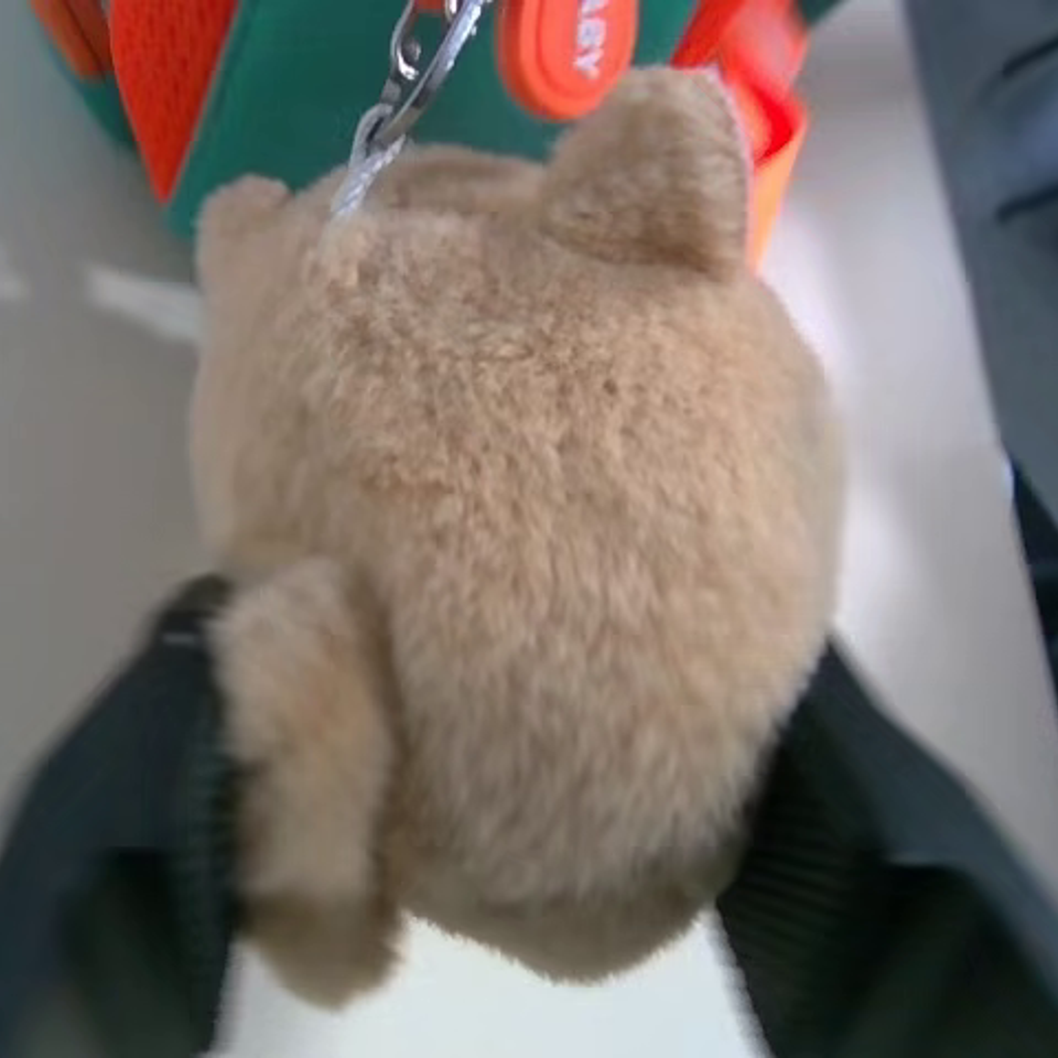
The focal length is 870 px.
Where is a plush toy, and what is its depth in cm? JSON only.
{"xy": [514, 552], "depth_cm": 6.6}
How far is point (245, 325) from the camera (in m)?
0.087
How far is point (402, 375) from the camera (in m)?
0.076
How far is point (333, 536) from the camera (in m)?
0.074
